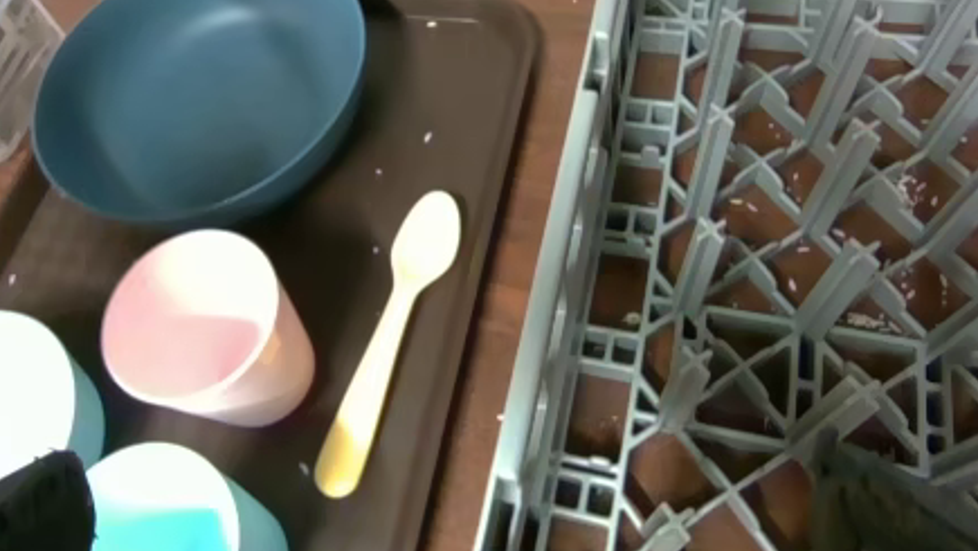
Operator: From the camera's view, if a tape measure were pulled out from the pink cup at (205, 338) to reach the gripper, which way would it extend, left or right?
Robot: Right.
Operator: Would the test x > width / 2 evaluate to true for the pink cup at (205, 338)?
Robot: No.
